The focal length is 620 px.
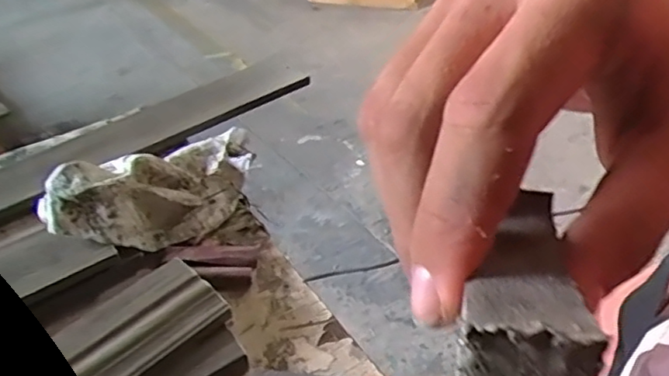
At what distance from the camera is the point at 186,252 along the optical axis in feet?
1.893

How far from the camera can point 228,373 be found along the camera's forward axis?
0.484m

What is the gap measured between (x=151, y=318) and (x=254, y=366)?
3.56 inches

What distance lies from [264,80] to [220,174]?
23.0cm

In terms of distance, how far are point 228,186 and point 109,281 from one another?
151 millimetres

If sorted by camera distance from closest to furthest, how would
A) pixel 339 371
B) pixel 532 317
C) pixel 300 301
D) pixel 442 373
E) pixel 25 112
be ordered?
pixel 532 317 → pixel 339 371 → pixel 300 301 → pixel 442 373 → pixel 25 112

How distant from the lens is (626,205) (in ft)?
0.479

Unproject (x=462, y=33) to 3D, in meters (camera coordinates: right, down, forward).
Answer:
(0.031, -0.037, 0.149)

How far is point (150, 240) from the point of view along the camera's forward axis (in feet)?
1.957

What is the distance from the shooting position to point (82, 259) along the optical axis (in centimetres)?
54.8

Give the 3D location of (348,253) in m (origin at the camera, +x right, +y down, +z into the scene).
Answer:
(0.043, 0.194, 1.838)

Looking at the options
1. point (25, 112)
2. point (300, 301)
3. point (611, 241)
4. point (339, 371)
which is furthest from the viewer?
point (25, 112)

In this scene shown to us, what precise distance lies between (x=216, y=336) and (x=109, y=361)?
8.2 cm

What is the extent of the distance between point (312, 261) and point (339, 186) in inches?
13.71

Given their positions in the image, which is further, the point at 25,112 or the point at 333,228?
the point at 25,112

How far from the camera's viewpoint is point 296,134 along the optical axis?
7.730ft

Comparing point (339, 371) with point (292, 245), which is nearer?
point (339, 371)

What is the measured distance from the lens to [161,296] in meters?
0.512

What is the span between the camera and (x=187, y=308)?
506 mm

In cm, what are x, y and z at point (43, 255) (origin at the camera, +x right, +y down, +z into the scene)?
(-26.3, 6.1, 55.9)

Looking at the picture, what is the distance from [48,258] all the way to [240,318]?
183 millimetres

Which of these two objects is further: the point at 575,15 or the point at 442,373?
the point at 442,373

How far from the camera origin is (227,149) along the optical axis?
2.214ft
